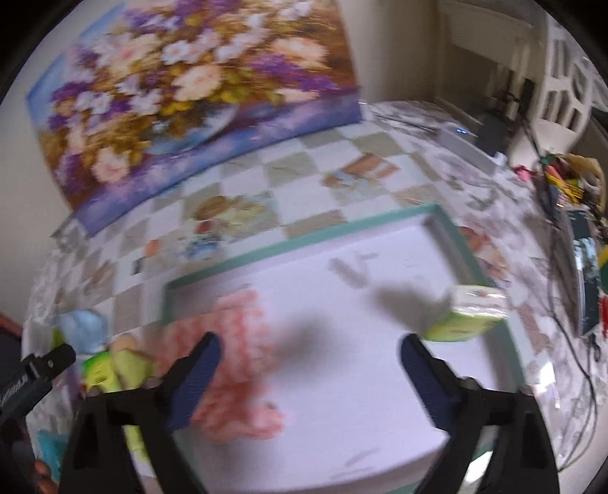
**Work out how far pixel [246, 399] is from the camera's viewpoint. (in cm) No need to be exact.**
16

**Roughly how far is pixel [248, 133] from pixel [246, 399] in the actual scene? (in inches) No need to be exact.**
14

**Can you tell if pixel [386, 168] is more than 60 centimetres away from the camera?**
No

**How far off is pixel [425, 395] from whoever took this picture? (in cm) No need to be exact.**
8

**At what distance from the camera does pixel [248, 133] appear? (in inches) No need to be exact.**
12

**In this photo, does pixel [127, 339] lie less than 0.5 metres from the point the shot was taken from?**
Yes

